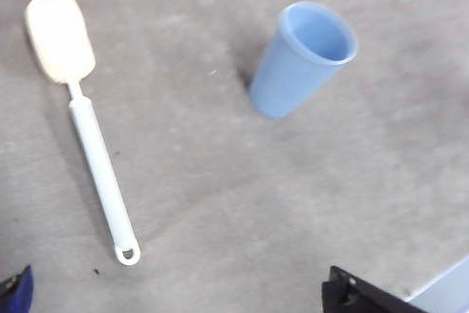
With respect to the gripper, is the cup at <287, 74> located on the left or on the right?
Right
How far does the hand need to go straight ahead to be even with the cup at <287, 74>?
0.336 meters
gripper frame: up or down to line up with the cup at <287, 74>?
Up
